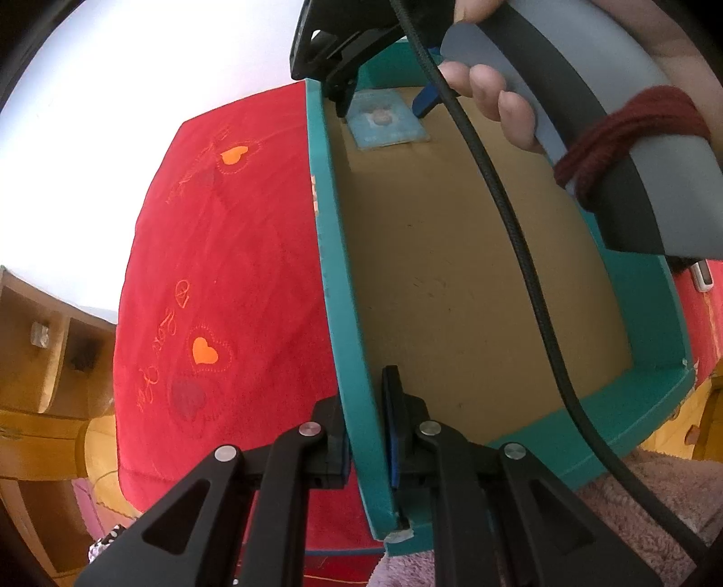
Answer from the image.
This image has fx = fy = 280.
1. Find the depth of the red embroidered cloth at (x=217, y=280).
Approximately 0.153 meters
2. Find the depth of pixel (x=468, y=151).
Approximately 0.172 meters
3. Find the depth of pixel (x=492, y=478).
Approximately 0.060 meters
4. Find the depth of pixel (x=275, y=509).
Approximately 0.047 meters
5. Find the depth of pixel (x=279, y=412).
Approximately 0.128 meters
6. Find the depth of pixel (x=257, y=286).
Approximately 0.150 meters
